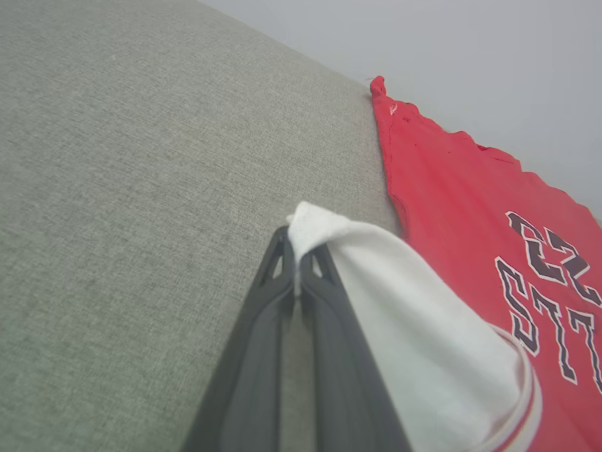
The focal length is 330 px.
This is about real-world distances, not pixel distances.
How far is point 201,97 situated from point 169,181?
0.308 ft

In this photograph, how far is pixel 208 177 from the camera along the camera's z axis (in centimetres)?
19.4

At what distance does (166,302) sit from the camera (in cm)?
14.7

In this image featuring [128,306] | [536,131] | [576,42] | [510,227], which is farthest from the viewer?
[536,131]

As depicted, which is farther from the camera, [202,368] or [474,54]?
[474,54]

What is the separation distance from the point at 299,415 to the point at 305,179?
0.144 m

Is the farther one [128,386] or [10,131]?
[10,131]

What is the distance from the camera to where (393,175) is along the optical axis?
26.4 centimetres

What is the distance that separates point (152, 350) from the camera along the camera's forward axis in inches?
5.32

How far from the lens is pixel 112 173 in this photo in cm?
17.1

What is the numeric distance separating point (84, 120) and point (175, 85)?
7.6 cm

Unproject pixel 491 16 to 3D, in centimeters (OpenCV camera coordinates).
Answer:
(31.9, -35.2, 50.6)

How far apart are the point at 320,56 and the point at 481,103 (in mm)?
324

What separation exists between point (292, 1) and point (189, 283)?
23.10 inches

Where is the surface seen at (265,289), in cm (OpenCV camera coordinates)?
(-0.8, 1.5, 7.9)

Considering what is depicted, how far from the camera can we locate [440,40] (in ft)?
1.789

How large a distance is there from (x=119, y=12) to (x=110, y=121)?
0.175 meters

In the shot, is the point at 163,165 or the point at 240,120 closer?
the point at 163,165

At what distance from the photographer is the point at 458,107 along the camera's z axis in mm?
613

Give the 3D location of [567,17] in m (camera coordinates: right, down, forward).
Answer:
(0.439, -0.342, 0.483)

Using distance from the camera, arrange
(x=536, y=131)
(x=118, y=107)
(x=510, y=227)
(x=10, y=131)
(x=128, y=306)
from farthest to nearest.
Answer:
(x=536, y=131) > (x=510, y=227) > (x=118, y=107) > (x=10, y=131) > (x=128, y=306)

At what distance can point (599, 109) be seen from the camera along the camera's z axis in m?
0.559

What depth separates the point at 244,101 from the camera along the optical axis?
260 millimetres
